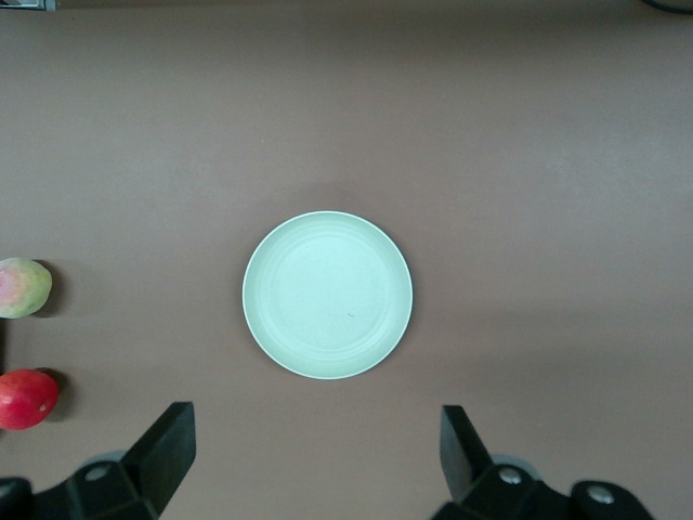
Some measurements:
Q1. Estimate the distance between the camera and point 515,402.
A1. 23.1 in

Q2. Where along the depth axis is point 487,157, counting from the camera?
A2. 22.3 in

Q3. Please report the distance between the lens and point 368,268.
A3. 22.5 in

Q4. How far is point 224,100 from me, looking through this camera?
A4. 22.3 in

Q5. Range to point 315,180?
A5. 22.5 in

Q6. How far away from the viewer does point 672,298 sit?
A6. 22.7 in

Q7. distance from point 515,402 to point 487,157?
A7. 13.5 in

Q8. What's the distance from my viewpoint to point 593,466?
A8. 23.2 in

